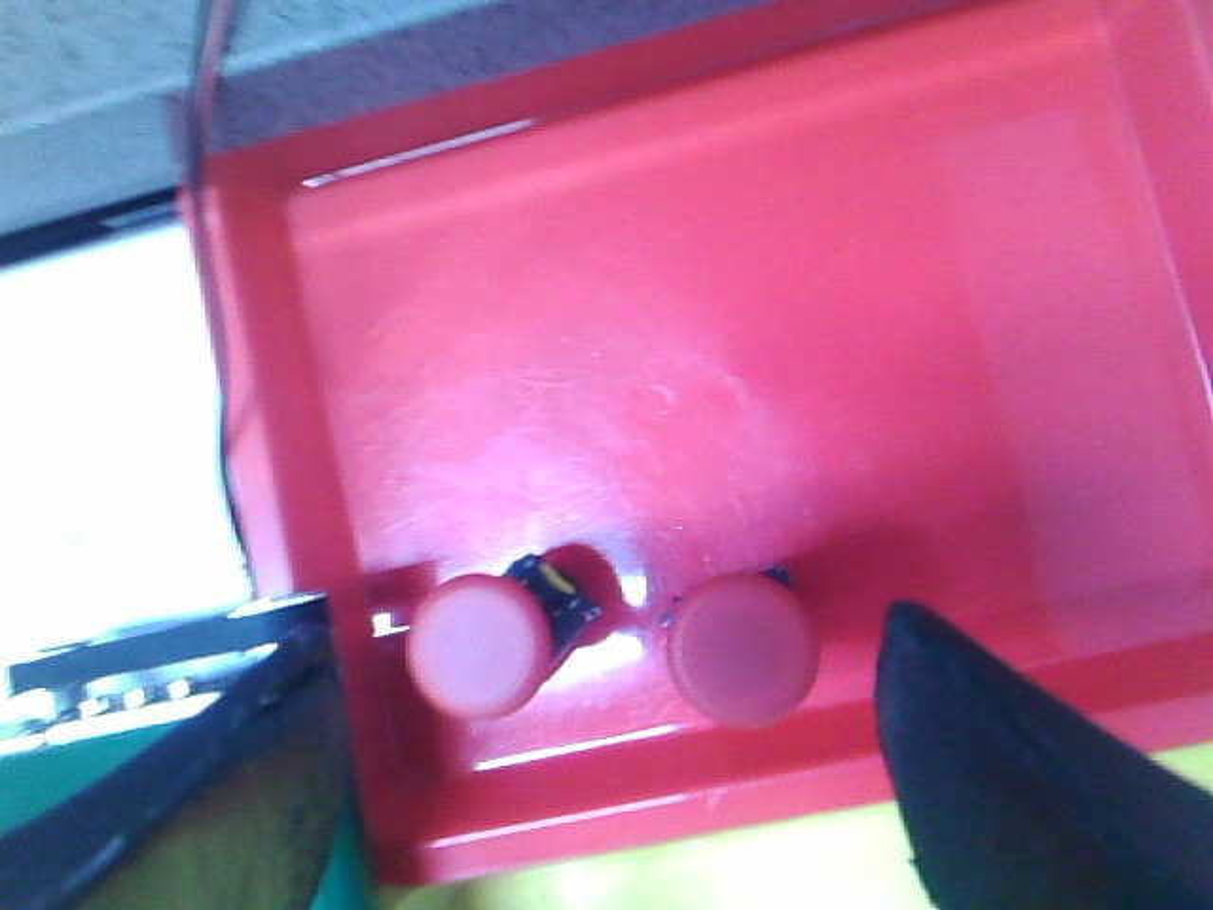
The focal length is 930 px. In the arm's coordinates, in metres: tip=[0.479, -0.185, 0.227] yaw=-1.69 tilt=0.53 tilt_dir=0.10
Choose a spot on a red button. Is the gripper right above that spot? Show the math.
Red button: at (743, 639)
Where the gripper would land: (682, 635)
Offset right in the image ≈ 0.015 m
Offset up in the image ≈ -0.001 m
Image right, in the arm's axes = (cos(yaw), sin(yaw)) = (cos(-1.69), sin(-1.69)) = (-0.119, -0.993)
Image up, in the arm's axes = (-sin(yaw), cos(yaw)) = (0.993, -0.119)
Move = offset right × image right + offset up × image up = 0.015 × (-0.119, -0.993) + (-0.001) × (0.993, -0.119) = (-0.003, -0.015) m
Target = tip + move = (0.479, -0.185) + (-0.003, -0.015) = (0.476, -0.200) m
Length of the move = √((-0.003)² + (-0.015)²) = 0.015 m
Lined up (within 0.02 m)? 0.015 < 0.02, so yes
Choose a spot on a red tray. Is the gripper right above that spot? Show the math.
Red tray: at (848, 311)
Where the gripper would land: (682, 635)
Offset right in the image ≈ 0.054 m
Offset up in the image ≈ 0.101 m
Image right, in the arm's axes = (cos(yaw), sin(yaw)) = (cos(-1.69), sin(-1.69)) = (-0.119, -0.993)
Image up, in the arm's axes = (-sin(yaw), cos(yaw)) = (0.993, -0.119)
Move = offset right × image right + offset up × image up = 0.054 × (-0.119, -0.993) + 0.101 × (0.993, -0.119) = (0.094, -0.066) m
Target = tip + move = (0.479, -0.185) + (0.094, -0.066) = (0.573, -0.251) m
Length of the move = √(0.094² + (-0.066)²) = 0.115 m
Lined up (within 0.02 m)? 0.115 ≥ 0.02, so no
